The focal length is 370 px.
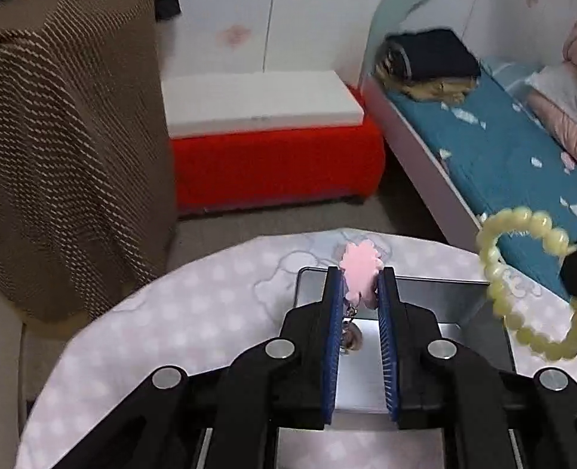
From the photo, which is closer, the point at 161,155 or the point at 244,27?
the point at 161,155

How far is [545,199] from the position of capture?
81.5cm

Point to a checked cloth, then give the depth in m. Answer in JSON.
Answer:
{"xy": [180, 316], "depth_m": 0.283}

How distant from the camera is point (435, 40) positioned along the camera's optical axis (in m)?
1.040

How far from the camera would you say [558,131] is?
0.990 m

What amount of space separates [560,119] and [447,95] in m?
0.437

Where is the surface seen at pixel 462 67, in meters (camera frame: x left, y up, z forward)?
(-0.565, 0.551, 1.026)

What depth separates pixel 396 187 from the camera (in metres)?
1.413

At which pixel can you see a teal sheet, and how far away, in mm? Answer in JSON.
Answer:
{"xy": [509, 161], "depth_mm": 907}

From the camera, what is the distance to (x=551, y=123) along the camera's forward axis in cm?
101.1

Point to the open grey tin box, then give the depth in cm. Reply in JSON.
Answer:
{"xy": [437, 295], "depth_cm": 24.7}

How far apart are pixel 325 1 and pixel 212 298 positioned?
3.687ft

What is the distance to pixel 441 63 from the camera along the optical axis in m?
1.015

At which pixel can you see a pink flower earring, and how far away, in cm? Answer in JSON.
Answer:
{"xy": [359, 265], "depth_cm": 13.3}

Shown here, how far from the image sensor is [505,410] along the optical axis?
5.8 cm

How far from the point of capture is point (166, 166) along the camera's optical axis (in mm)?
926

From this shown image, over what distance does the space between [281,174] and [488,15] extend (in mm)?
1064

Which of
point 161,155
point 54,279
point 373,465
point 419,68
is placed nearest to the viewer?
point 373,465

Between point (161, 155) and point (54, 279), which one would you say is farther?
point (161, 155)

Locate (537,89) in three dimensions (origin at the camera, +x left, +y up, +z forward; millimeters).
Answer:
(-894, 514, 1028)

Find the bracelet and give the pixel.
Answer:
(509,298)

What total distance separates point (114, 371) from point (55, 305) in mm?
610
